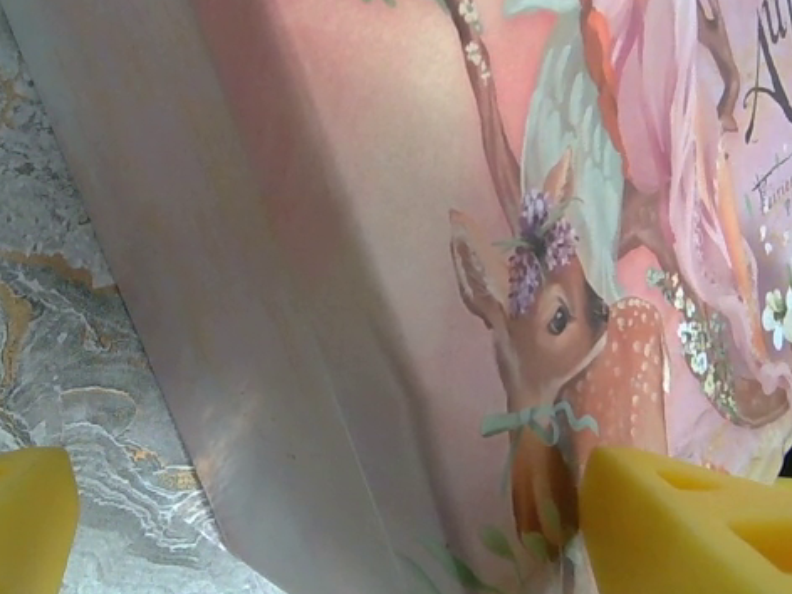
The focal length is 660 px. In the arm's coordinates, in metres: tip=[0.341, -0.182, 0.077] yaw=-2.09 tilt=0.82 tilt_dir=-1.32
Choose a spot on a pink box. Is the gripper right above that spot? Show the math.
Pink box: at (452, 128)
Spot straight below the gripper: (326, 485)
Error right in the image: about 0.002 m
Error up in the image: about 0.047 m
Image right, in the arm's axes = (cos(yaw), sin(yaw)) = (cos(-2.09), sin(-2.09)) = (-0.496, -0.868)
Image up, in the arm's axes = (-sin(yaw), cos(yaw)) = (0.868, -0.496)
Move = error right * image right + error up * image up = 0.002 * (-0.496, -0.868) + 0.047 * (0.868, -0.496) = (0.040, -0.025) m
Goal = tip + move = (0.341, -0.182) + (0.040, -0.025) = (0.381, -0.207) m
Distance to move = sqrt(0.040^2 + (-0.025)^2) = 0.047 m
Lined up (within 0.02 m)? 0.047 >= 0.02, so no
